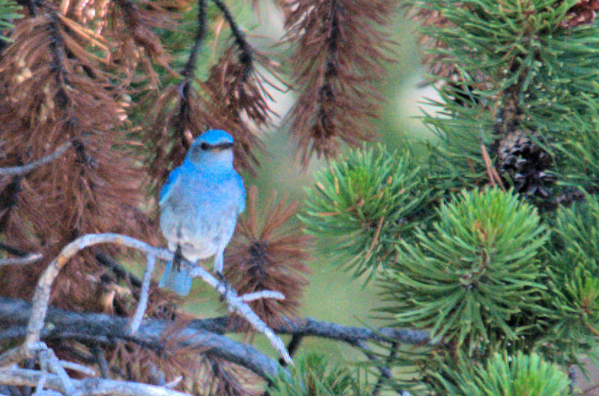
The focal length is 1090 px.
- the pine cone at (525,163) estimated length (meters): 0.048
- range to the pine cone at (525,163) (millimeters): 706
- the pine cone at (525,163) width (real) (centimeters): 3.1
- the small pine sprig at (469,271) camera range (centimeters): 63.5
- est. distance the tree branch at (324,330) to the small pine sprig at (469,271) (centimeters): 29.3
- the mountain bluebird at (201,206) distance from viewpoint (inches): 43.6
